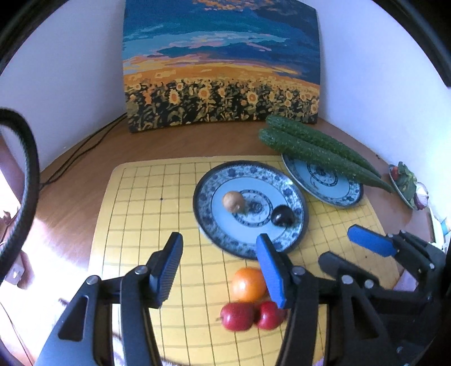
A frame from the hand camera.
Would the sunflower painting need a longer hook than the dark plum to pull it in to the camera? Yes
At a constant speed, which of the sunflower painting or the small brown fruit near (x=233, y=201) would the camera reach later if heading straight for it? The sunflower painting
